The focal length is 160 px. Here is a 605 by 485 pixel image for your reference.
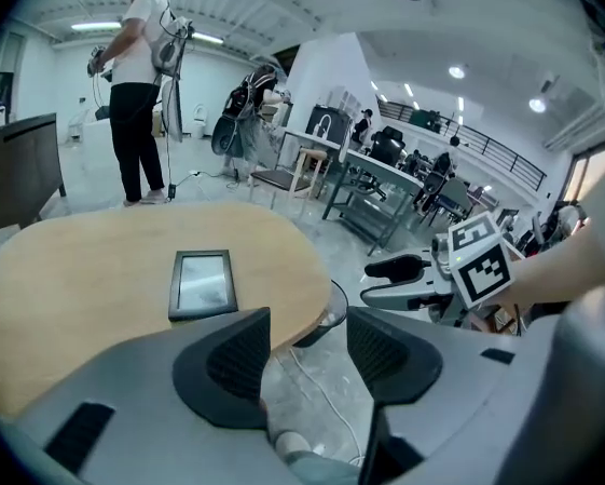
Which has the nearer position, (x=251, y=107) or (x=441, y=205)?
(x=251, y=107)

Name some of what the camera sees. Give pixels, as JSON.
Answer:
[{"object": "table", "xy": [79, 281]}]

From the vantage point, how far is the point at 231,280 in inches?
11.72

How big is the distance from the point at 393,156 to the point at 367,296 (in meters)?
2.739

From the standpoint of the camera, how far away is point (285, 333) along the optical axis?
26.4 centimetres

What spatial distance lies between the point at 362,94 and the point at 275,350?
524.1 cm

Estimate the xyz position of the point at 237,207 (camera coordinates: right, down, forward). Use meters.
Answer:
(-0.226, -0.118, 0.535)

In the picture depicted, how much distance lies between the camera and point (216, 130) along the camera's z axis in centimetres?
149.9

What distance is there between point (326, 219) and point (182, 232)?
62.48 inches

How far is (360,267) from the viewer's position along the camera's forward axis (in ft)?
4.215

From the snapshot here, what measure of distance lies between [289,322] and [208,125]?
18.826ft

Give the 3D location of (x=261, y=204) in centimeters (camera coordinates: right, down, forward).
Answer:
(-42.0, -38.2, 159.7)

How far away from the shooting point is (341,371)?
61.1 cm

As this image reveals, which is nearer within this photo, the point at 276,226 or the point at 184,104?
the point at 276,226

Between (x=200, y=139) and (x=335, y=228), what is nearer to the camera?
(x=335, y=228)

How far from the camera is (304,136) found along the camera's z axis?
1722 mm

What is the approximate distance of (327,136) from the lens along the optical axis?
2.065m

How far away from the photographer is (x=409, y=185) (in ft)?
3.526
